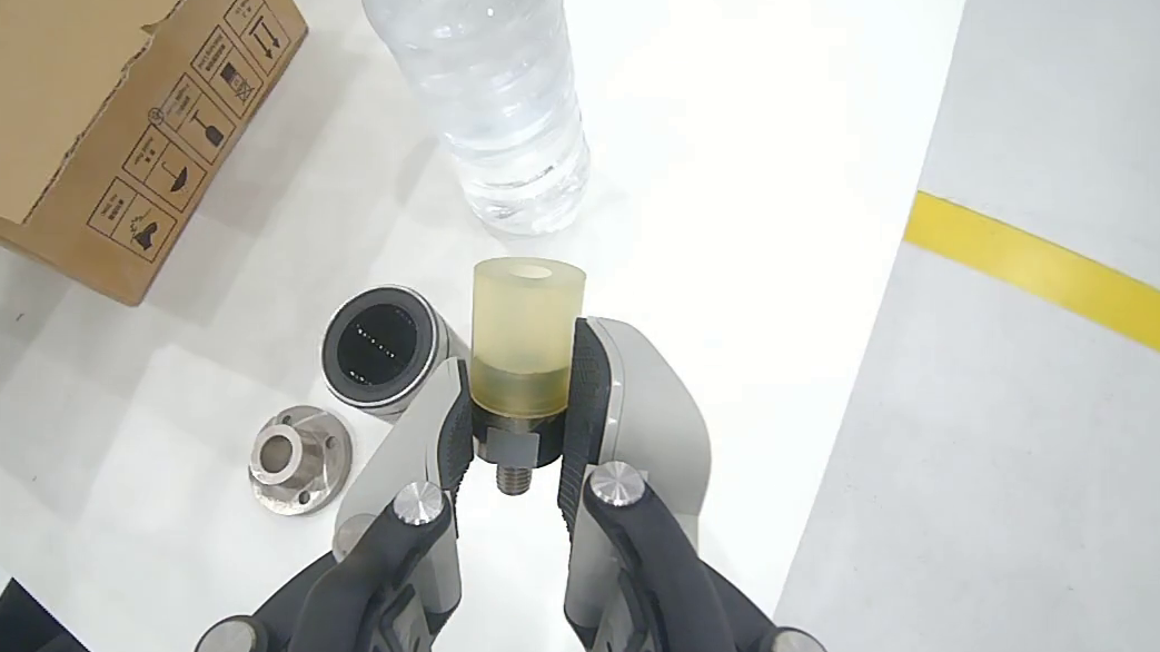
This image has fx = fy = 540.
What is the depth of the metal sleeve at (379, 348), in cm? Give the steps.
Real size ≈ 5.0 cm
Edge pixels: (340, 400), (420, 296)
Size in pixels = √((420 − 340)² + (400 − 296)²) = 131 px
Depth = focal length × real size ÷ size in pixels = 540 × 5.0 ÷ 131 = 20.6 cm
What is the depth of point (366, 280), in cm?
30.5
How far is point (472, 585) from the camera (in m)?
0.24
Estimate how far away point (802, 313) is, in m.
0.25
